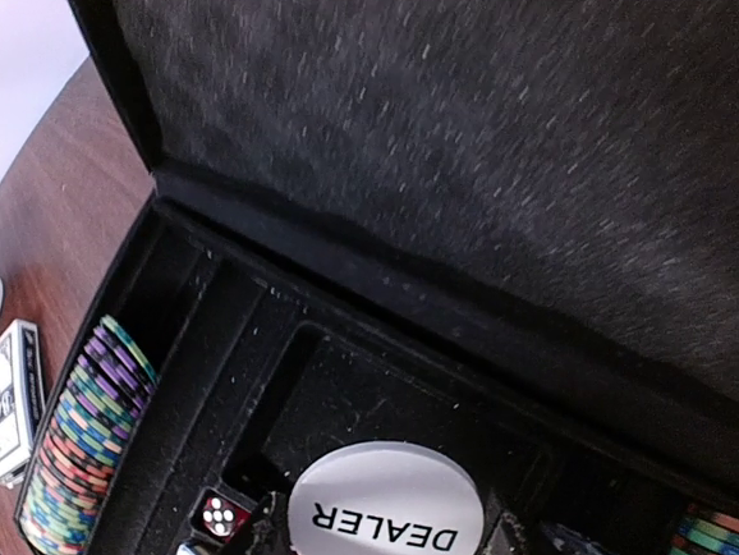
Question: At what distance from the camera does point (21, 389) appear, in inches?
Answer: 7.7 in

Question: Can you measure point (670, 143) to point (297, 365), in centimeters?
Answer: 13.6 cm

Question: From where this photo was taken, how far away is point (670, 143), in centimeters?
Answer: 6.1 cm

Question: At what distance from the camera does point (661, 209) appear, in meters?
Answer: 0.071 m

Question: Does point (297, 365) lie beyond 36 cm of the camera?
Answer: No

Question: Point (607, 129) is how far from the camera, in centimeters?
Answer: 6.8 cm

